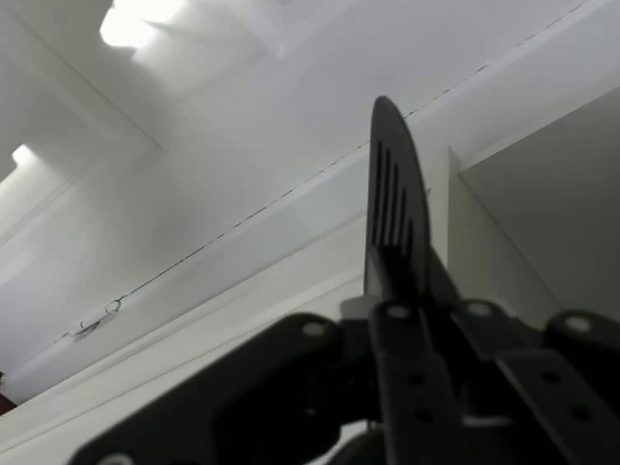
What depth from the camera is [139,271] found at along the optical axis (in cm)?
73.1

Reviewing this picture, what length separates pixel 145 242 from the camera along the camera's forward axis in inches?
27.47

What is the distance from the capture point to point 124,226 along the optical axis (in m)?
0.683

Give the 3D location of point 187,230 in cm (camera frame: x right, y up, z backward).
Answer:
(-13.9, 0.2, -67.7)

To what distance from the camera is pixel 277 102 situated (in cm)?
55.7

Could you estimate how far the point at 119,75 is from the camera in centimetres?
55.7

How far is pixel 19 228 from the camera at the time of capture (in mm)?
704

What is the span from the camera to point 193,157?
0.608m

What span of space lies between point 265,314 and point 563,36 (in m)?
0.324

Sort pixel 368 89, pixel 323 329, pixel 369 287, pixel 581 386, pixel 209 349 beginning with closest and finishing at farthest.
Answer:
pixel 581 386
pixel 323 329
pixel 369 287
pixel 209 349
pixel 368 89

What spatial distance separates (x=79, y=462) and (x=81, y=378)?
56.9 centimetres

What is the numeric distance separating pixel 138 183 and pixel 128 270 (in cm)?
14.2

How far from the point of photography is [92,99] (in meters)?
0.576

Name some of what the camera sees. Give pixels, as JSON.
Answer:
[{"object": "slotted blade", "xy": [393, 189]}]

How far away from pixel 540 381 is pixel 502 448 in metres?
0.013

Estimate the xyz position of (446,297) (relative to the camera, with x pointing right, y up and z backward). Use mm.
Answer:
(31, -15, -139)

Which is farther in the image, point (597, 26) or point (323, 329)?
point (597, 26)
